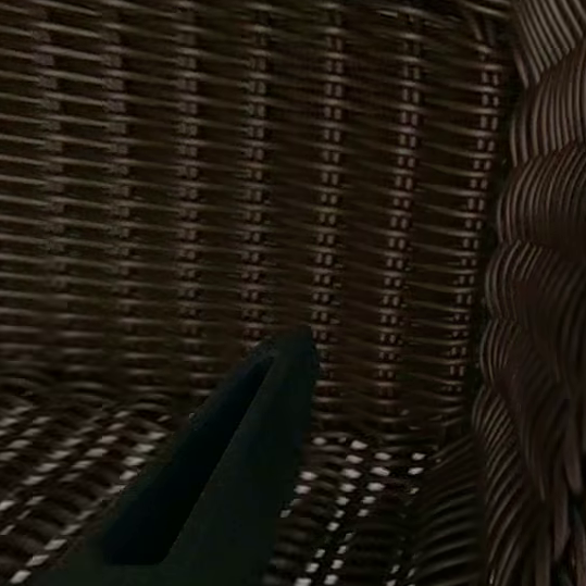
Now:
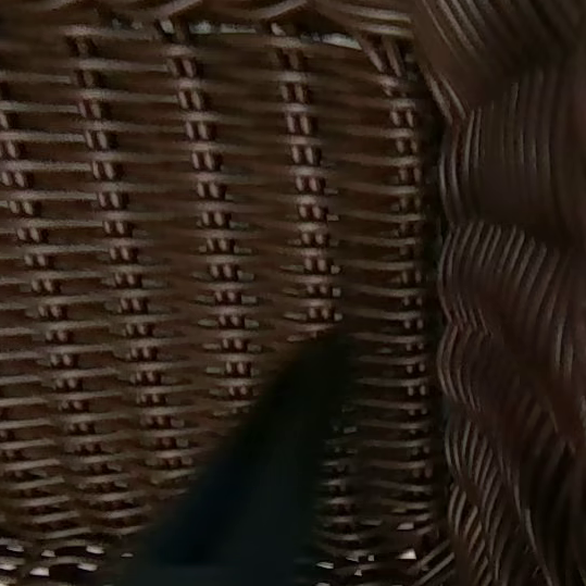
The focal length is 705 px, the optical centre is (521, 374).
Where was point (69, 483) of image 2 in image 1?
[160, 350]
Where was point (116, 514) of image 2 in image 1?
[194, 383]
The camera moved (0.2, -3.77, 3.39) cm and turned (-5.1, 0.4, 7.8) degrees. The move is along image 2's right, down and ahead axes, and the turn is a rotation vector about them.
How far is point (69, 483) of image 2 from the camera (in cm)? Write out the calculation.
Match in image 1: (160, 350)
Lens distortion: small
With the camera's turn undone = (160, 350) rotated by (5.1, -0.4, -7.8) degrees = (148, 337)
Parallax in y = 337 − 483 = -146 px
Pixels from centre = 337 − 374 = -37 px
Depth = (focal length × move down − pixels from centre × move ahead) / parallax = (705 × (-3.77) − (-37) × 3.39) / (-146) = (-2657.85 − (-125.43)) / (-146) = -2532.42 / (-146) = 17.3 cm
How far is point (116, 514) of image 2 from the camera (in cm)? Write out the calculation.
Match in image 1: (194, 383)
Lens distortion: small
With the camera's turn undone = (194, 383) rotated by (5.1, -0.4, -7.8) degrees = (188, 365)
Parallax in y = 365 − 514 = -149 px
Pixels from centre = 365 − 374 = -9 px
Depth = (focal length × move down − pixels from centre × move ahead) / parallax = (705 × (-3.77) − (-9) × 3.39) / (-149) = (-2657.85 − (-30.51)) / (-149) = -2627.34 / (-149) = 17.6 cm
